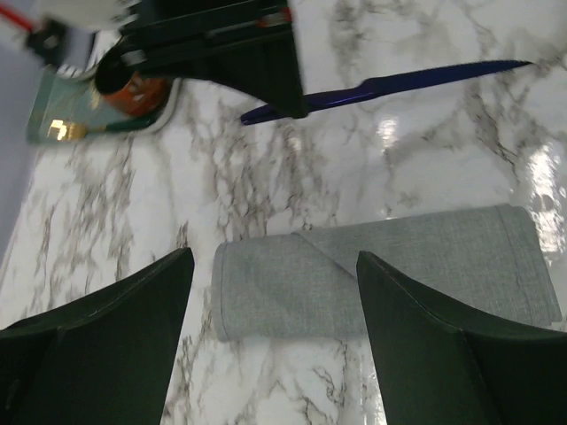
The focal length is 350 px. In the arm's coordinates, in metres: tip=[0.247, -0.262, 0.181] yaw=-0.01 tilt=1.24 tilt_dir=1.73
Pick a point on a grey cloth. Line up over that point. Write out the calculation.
Grey cloth: pixel (282, 287)
Where the gripper would land: (366, 295)
Offset right in the picture ≈ -0.065 m
Offset up in the picture ≈ 0.007 m
Picture right, in the arm's axes = (cos(yaw), sin(yaw)) = (cos(-0.01), sin(-0.01)) = (1.000, -0.010)
Picture up, in the arm's axes = (-sin(yaw), cos(yaw)) = (0.010, 1.000)
Move = offset right · picture right + offset up · picture up = -0.065 · (1.000, -0.010) + 0.007 · (0.010, 1.000) = (-0.065, 0.008) m
Target = tip + move = (0.247, -0.262) + (-0.065, 0.008) = (0.182, -0.254) m
Length of the move = √((-0.065)² + 0.008²) = 0.065 m
Lined up already (within 0.02 m)? 0.065 ≥ 0.02, so no
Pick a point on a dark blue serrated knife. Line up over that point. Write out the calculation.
Dark blue serrated knife: pixel (383, 86)
Where the gripper would land: (366, 295)
Offset right in the picture ≈ 0.041 m
Offset up in the picture ≈ 0.148 m
Picture right, in the arm's axes = (cos(yaw), sin(yaw)) = (cos(-0.01), sin(-0.01)) = (1.000, -0.010)
Picture up, in the arm's axes = (-sin(yaw), cos(yaw)) = (0.010, 1.000)
Move = offset right · picture right + offset up · picture up = 0.041 · (1.000, -0.010) + 0.148 · (0.010, 1.000) = (0.042, 0.148) m
Target = tip + move = (0.247, -0.262) + (0.042, 0.148) = (0.289, -0.114) m
Length of the move = √(0.042² + 0.148²) = 0.154 m
Lined up already (within 0.02 m)? 0.154 ≥ 0.02, so no
